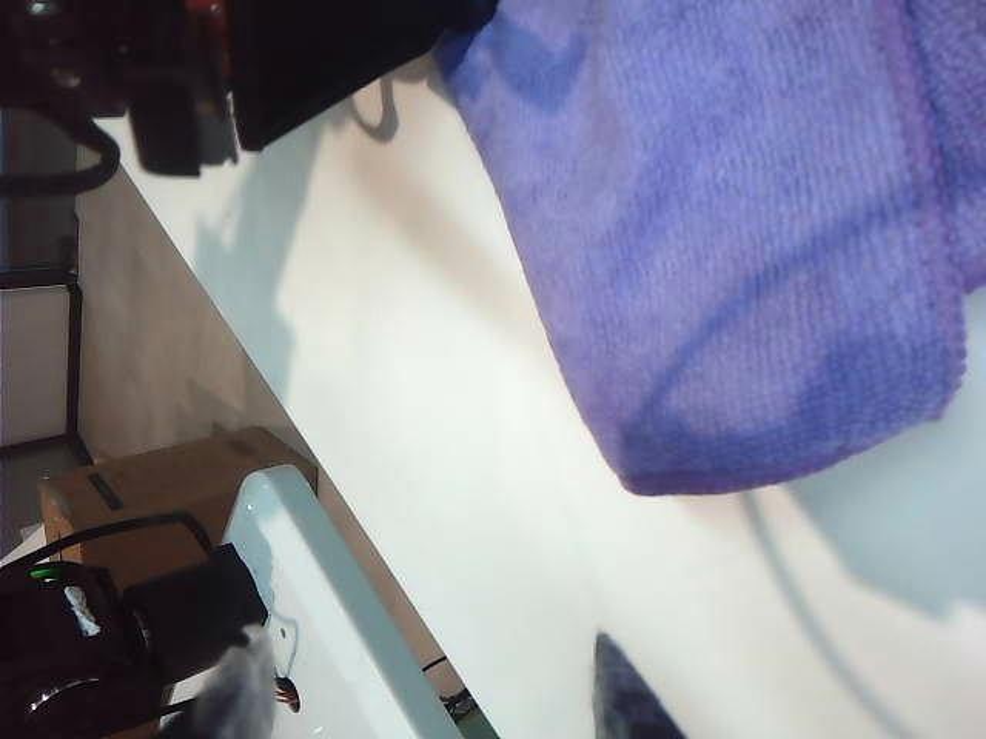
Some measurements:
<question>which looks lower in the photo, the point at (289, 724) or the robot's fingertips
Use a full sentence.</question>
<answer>The point at (289, 724) is lower in the photo.</answer>
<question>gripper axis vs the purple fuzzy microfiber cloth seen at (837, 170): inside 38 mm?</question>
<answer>no</answer>
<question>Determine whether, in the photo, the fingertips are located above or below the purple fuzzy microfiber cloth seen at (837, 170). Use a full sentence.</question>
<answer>In the photo, the fingertips are below the purple fuzzy microfiber cloth seen at (837, 170).</answer>
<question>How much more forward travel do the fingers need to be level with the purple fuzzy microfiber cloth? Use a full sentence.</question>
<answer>Counting only the direction the gripper points, the purple fuzzy microfiber cloth is ahead of the jaw tips by 86 mm.</answer>
